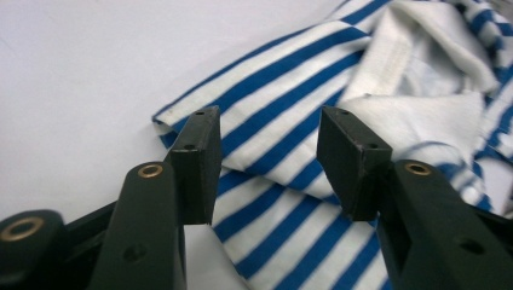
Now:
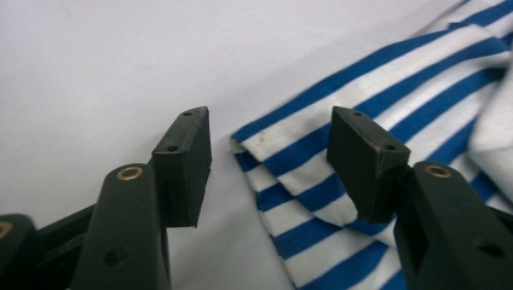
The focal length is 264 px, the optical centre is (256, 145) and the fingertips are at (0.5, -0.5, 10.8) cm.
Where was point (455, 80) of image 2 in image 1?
[332, 60]
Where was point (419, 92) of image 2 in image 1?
[303, 71]
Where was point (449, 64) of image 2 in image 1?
[322, 48]
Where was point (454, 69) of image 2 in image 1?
[328, 52]
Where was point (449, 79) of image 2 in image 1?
[326, 60]
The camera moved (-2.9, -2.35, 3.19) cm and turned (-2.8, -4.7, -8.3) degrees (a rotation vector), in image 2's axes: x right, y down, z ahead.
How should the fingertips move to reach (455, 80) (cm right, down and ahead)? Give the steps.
Match in image 1: (332, 60)
Lens distortion: small
Without the rotation = (332, 60) rotated by (2.8, 4.7, 8.3) degrees = (371, 57)
Parallax in x = 371 - 455 = -84 px
Pixels from centre = 371 - 256 = 115 px
Depth = (focal length * move right - pixels from centre * move ahead) / parallax = (264 * (-2.9) - 115 * 3.19) / (-84) = (-765.6 - 366.85) / (-84) = -1132.45 / (-84) = 13.5 cm
Right of the camera = (x - centre x) * depth / focal length = (455 - 256) * 13.5 / 264 = 10.2 cm
Down from the camera = (y - centre y) * depth / focal length = (80 - 145) * 13.5 / 264 = -3.3 cm
Offset = (right, down, depth) - fingertips = (10.2, -3.3, 13.5) - (0.5, -0.5, 10.8) = (9.7, -2.8, 2.7) cm
Between the fingers? no
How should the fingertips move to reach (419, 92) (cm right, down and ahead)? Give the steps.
Match in image 1: (303, 71)
Lens distortion: small
Without the rotation = (303, 71) rotated by (2.8, 4.7, 8.3) degrees = (338, 65)
Parallax in x = 338 - 419 = -81 px
Pixels from centre = 338 - 256 = 82 px
Depth = (focal length * move right - pixels from centre * move ahead) / parallax = (264 * (-2.9) - 82 * 3.19) / (-81) = (-765.6 - 261.58) / (-81) = -1027.18 / (-81) = 12.7 cm
Right of the camera = (x - centre x) * depth / focal length = (419 - 256) * 12.7 / 264 = 7.8 cm
Down from the camera = (y - centre y) * depth / focal length = (92 - 145) * 12.7 / 264 = -2.5 cm
Offset = (right, down, depth) - fingertips = (7.8, -2.5, 12.7) - (0.5, -0.5, 10.8) = (7.3, -2.0, 1.9) cm
Between the fingers? no
